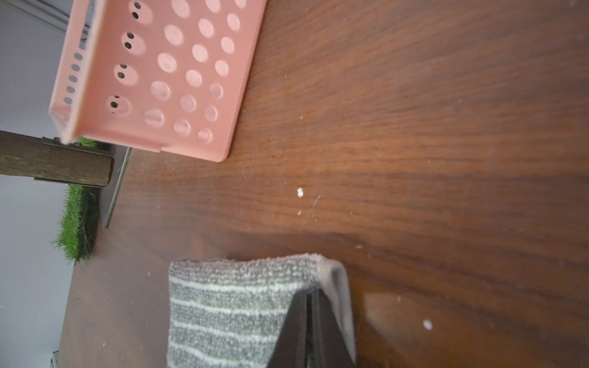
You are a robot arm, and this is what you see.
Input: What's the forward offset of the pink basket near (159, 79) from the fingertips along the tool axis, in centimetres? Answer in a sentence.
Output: The forward distance from the fingertips along the gripper's pointing direction to the pink basket near (159, 79) is 6.8 centimetres.
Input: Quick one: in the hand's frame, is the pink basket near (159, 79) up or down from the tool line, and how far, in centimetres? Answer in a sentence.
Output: In the gripper frame, the vertical correction needed to align with the pink basket near (159, 79) is 8.6 centimetres up.
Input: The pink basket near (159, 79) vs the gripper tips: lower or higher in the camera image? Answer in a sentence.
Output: The pink basket near (159, 79) is higher in the camera image.
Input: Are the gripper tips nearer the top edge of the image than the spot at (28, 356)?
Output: Yes.
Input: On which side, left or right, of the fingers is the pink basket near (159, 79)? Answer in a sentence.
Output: In this image, the pink basket near (159, 79) sits on the gripper's left.
